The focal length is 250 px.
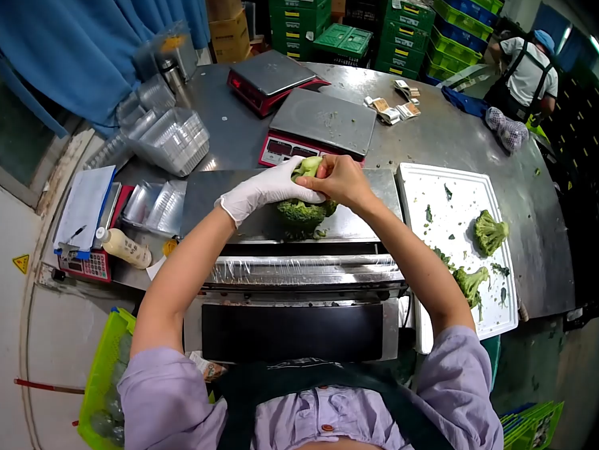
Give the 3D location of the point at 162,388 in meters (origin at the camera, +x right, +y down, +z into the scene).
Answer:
(-0.135, 0.166, 0.180)

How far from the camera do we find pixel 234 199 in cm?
32.7

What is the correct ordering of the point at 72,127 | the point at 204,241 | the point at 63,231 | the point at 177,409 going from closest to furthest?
the point at 177,409
the point at 204,241
the point at 63,231
the point at 72,127

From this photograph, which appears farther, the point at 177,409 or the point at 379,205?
the point at 379,205

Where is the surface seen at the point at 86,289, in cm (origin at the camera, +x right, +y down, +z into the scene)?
(-88.8, 26.8, 72.1)

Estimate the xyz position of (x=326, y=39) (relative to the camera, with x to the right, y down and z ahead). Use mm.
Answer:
(245, -1433, 1503)

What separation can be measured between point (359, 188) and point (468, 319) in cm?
25.4

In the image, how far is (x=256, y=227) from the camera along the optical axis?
502 millimetres

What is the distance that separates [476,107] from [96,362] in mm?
1867

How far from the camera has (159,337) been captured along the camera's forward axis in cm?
23.4

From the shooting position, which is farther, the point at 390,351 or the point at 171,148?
the point at 171,148

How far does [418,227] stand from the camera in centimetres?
63.6

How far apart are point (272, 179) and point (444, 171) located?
64.8 cm

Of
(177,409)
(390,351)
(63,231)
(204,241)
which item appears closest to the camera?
(177,409)

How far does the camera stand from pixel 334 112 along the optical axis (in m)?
0.696

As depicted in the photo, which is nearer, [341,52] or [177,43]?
[177,43]

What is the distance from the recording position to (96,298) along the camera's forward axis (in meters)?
0.780

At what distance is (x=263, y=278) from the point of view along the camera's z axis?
1.494 feet

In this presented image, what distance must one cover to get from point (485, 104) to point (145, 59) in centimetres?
168.6

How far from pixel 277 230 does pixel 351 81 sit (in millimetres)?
814

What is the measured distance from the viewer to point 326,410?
0.224 m

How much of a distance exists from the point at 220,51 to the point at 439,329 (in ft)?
6.577

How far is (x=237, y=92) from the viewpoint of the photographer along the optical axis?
0.860 meters
